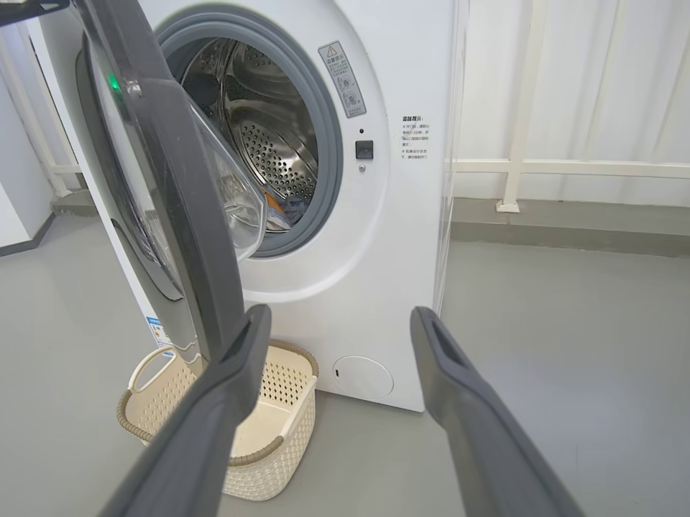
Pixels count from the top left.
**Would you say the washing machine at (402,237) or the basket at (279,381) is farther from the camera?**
the basket

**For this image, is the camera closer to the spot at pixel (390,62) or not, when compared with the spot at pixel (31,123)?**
yes

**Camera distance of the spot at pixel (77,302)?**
96.5 centimetres

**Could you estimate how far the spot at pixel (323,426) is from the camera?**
57.7 centimetres

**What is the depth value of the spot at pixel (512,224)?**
106.7 centimetres

